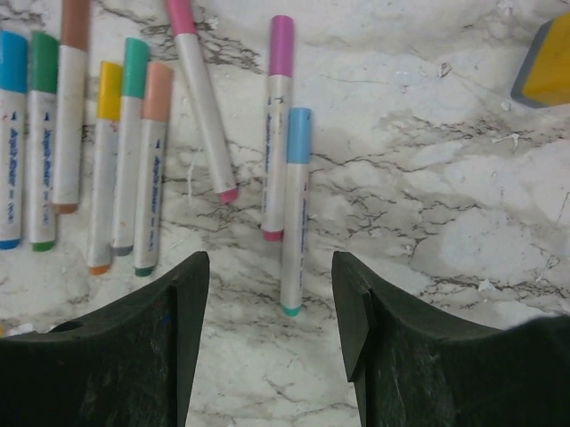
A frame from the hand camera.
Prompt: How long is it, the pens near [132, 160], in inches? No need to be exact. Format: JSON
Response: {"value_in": 5}

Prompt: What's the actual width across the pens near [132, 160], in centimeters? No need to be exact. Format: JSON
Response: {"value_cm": 1}

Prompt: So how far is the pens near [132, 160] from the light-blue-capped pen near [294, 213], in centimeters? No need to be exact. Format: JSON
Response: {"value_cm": 10}

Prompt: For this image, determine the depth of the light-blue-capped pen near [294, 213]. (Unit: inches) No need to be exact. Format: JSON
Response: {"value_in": 8}

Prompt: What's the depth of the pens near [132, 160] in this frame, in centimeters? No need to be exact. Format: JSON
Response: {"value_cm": 20}

